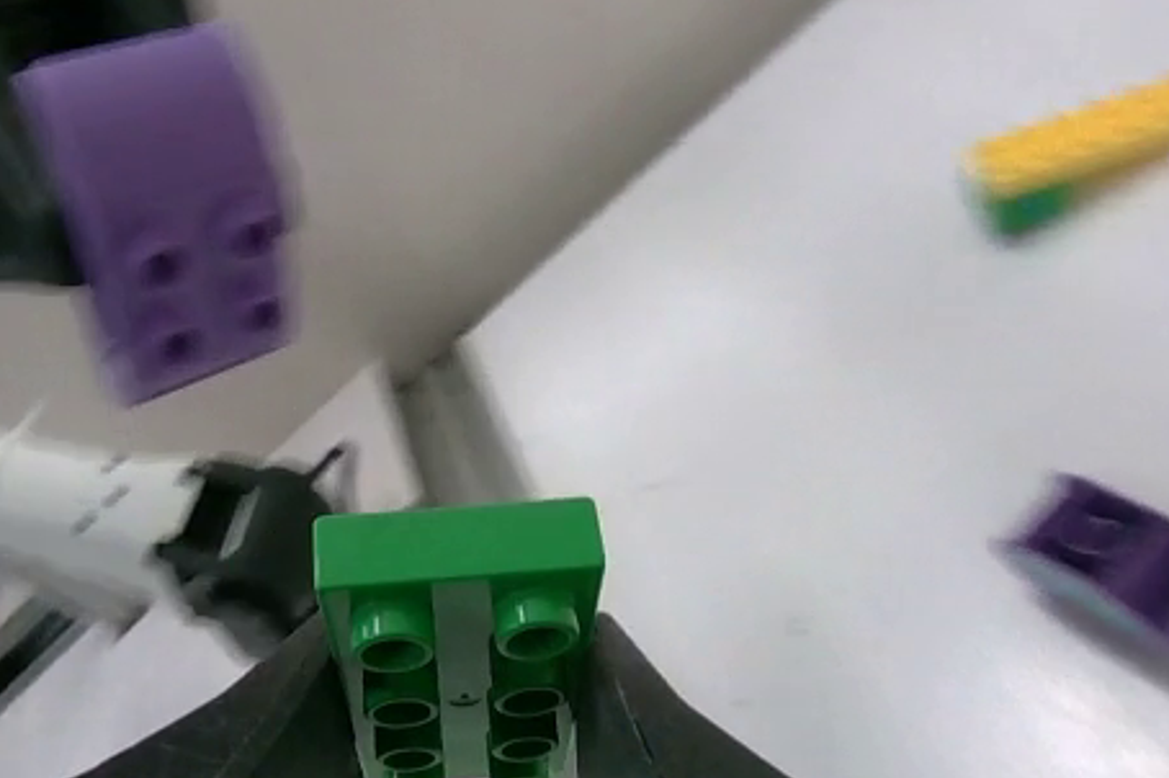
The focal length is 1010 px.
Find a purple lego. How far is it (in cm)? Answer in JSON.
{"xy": [153, 137], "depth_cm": 14.9}
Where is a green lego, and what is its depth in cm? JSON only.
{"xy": [457, 609], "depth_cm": 11.3}
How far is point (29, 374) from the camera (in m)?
0.76
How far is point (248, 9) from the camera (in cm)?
64.7
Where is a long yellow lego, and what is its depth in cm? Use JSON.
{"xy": [1136, 124], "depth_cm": 41.9}
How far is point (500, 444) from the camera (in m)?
0.64
